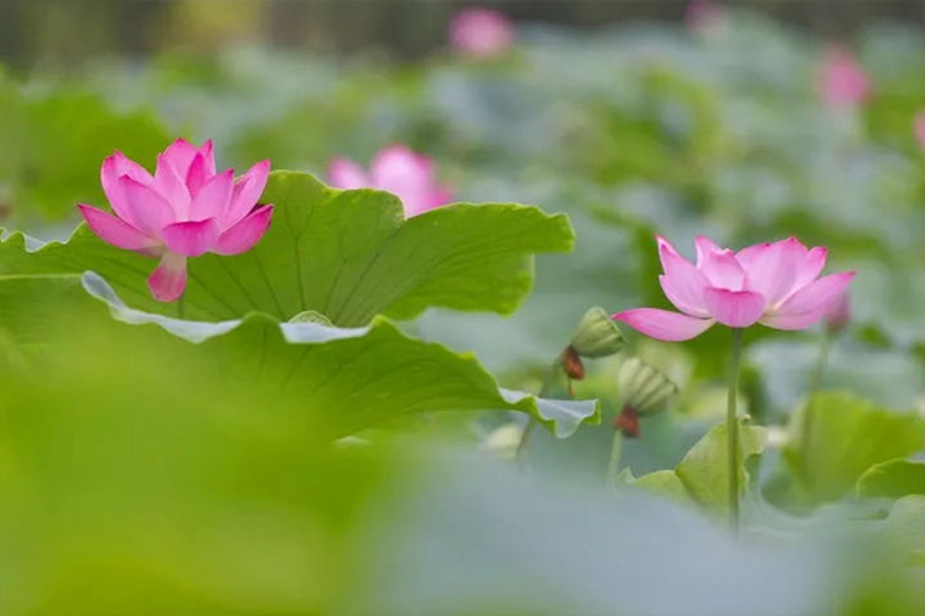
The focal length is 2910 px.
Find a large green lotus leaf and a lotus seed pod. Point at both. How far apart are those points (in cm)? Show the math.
Large green lotus leaf: pixel (848, 442), depth ≈ 327.3 cm
Lotus seed pod: pixel (597, 336), depth ≈ 273.0 cm
Difference across the image ≈ 33.2 cm
Depth difference = 327.3 - 273.0 = 54.3 cm
Distance = √(difference across the image² + depth difference²) = √(33.2² + 54.3²) = 63.6 cm
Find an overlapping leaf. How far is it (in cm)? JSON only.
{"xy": [708, 468], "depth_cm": 255.7}
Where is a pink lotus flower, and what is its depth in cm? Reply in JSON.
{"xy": [740, 288], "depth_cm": 259.4}
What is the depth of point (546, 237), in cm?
275.0
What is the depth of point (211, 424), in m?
1.796
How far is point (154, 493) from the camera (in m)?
1.785
